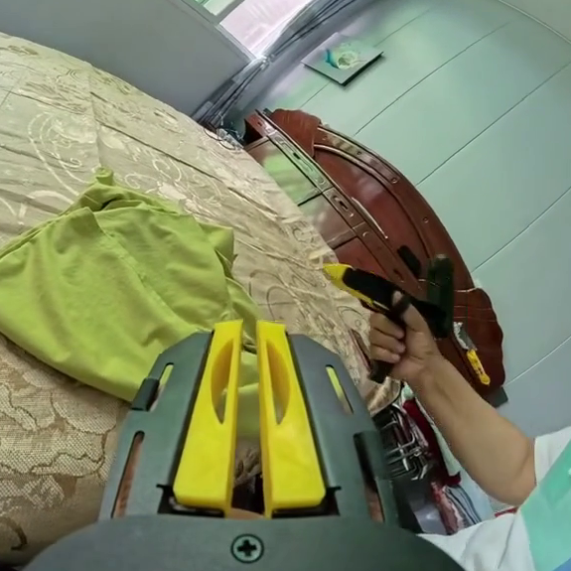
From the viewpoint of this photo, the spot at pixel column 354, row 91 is 2.4 meters away.
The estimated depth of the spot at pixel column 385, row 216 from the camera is 2.0 meters.
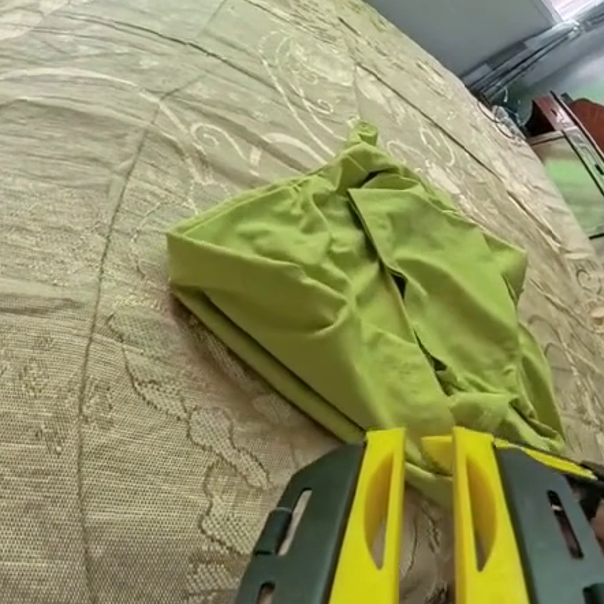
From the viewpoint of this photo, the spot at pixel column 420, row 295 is 0.5 meters away.
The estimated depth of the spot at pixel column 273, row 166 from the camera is 0.5 meters.
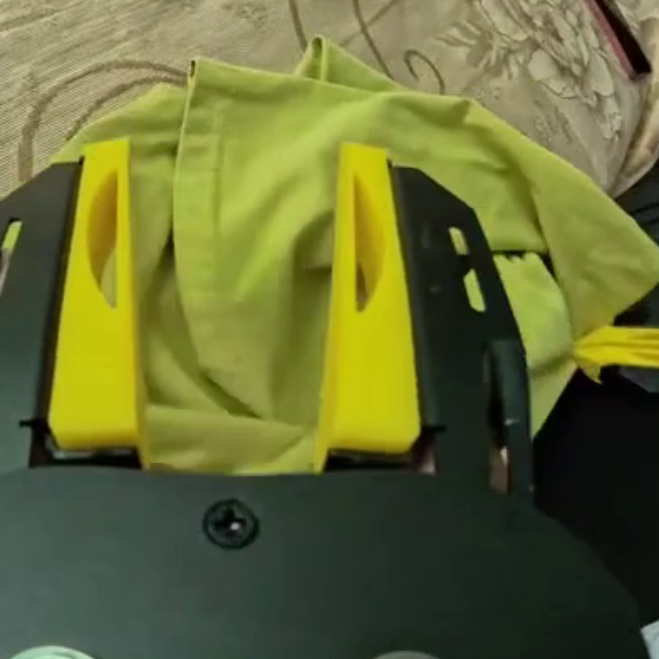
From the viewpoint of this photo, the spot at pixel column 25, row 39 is 0.2 meters away.
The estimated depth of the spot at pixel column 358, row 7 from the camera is 0.4 meters.
